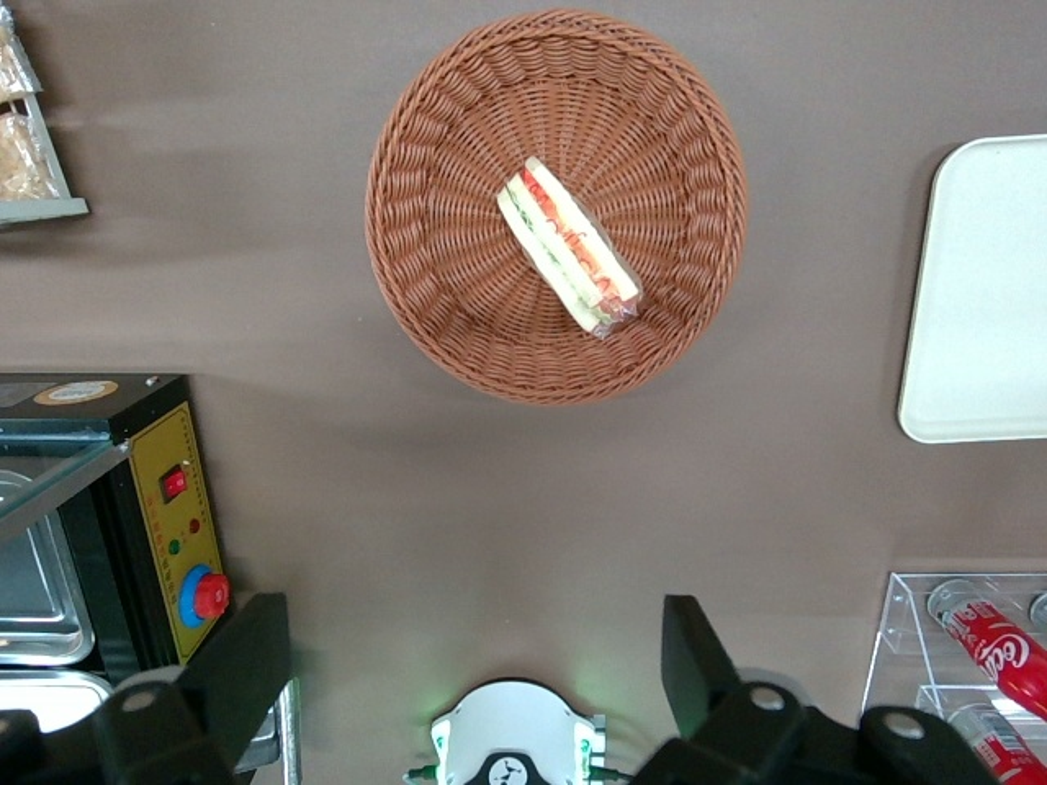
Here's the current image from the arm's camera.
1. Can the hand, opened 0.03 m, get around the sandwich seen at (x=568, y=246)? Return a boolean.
False
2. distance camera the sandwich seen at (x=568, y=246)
45.5 cm
